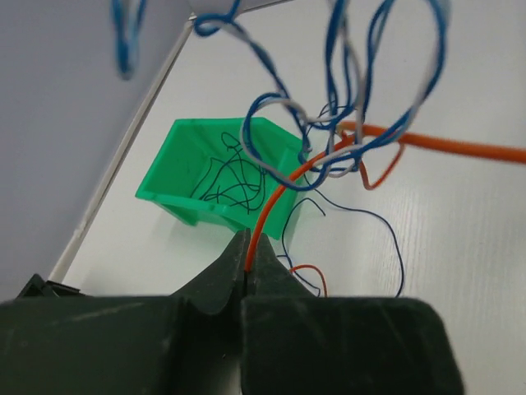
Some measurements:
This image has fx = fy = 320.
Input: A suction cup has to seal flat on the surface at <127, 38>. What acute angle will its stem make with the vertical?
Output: 88 deg.
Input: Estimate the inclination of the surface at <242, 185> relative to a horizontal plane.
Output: 4 deg.
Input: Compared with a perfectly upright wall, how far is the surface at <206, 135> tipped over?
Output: 5 deg.
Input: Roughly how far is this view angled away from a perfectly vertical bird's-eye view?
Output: 39 deg.
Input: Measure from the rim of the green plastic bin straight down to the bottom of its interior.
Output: 7.4cm.
